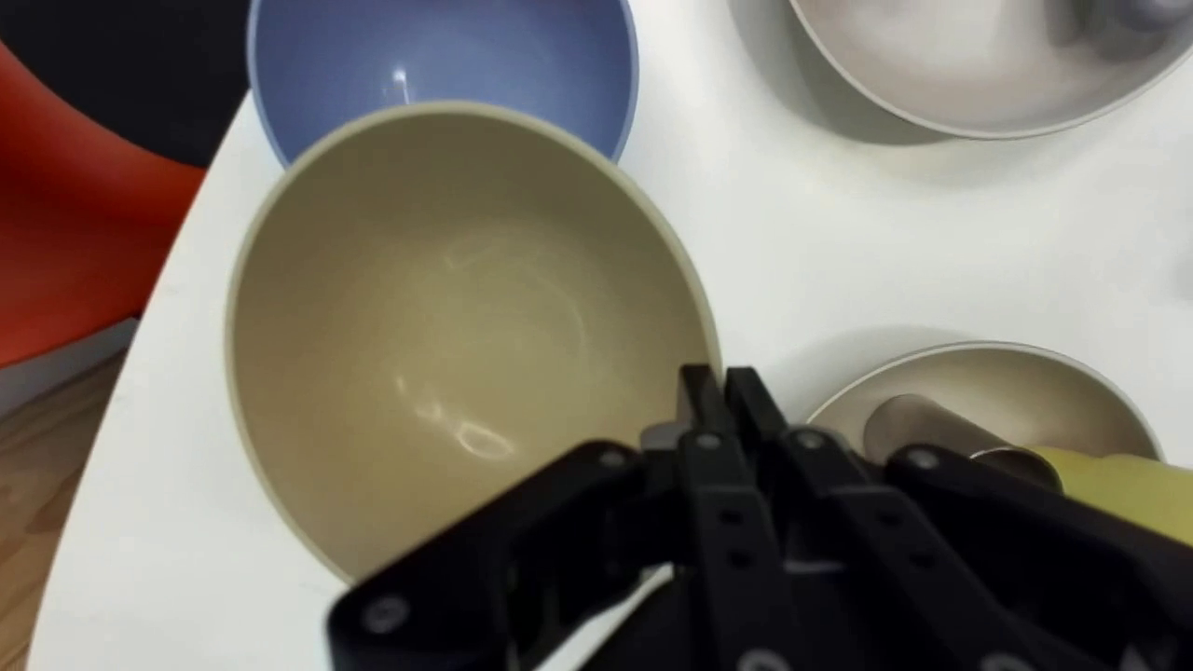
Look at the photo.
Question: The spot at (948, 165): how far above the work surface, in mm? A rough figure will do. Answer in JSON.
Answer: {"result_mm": 0}

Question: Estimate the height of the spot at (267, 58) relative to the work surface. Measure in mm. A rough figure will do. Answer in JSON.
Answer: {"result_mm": 52}

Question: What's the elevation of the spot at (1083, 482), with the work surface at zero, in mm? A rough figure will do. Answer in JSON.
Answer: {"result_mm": 60}

